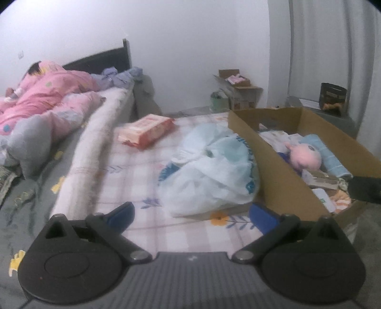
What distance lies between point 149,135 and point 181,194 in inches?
11.90

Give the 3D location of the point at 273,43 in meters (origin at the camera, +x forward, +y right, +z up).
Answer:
(1.254, 0.752, 1.091)

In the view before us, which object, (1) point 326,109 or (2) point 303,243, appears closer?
(2) point 303,243

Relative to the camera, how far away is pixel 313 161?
33.9 cm

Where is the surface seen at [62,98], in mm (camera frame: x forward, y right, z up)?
(1004, -986, 470)

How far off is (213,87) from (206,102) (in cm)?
21.0

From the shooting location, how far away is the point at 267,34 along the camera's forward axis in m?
1.232

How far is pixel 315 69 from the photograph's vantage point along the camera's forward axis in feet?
3.713

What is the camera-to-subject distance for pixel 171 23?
1.476 metres

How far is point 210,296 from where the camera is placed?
4.0 cm

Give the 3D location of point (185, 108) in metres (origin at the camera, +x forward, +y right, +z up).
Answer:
(2.072, -0.092, 0.625)

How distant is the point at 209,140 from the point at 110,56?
1.814m

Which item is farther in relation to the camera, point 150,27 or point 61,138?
point 150,27

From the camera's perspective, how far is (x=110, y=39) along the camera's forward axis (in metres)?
1.440

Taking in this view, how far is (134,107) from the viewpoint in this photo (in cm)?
191.1

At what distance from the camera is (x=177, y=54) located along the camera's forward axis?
169.6 cm

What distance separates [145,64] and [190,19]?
2.370 feet

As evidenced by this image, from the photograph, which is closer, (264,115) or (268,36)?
(264,115)

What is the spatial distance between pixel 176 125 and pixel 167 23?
157.1cm

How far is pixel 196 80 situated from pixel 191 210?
6.193 ft

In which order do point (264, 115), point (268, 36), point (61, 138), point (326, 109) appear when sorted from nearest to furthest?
point (264, 115), point (61, 138), point (326, 109), point (268, 36)

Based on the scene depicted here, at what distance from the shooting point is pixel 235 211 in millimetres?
336

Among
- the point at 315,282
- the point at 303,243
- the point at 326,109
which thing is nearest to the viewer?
the point at 315,282
